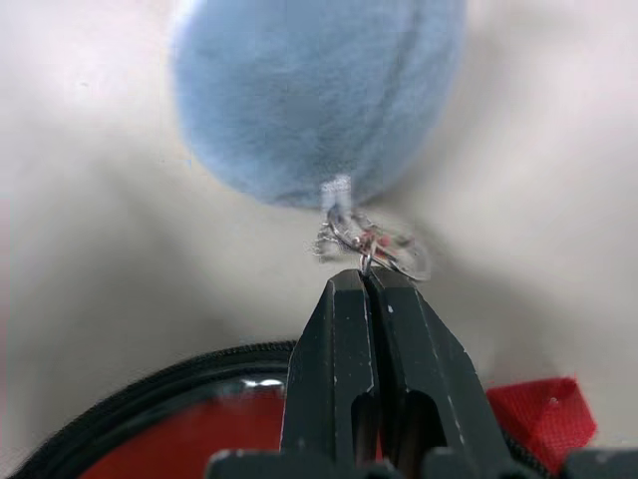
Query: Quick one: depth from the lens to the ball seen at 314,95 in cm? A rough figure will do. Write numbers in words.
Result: Eight centimetres.
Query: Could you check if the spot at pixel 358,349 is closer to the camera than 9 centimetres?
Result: Yep.
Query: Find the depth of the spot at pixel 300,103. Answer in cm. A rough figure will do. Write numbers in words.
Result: Nine centimetres.
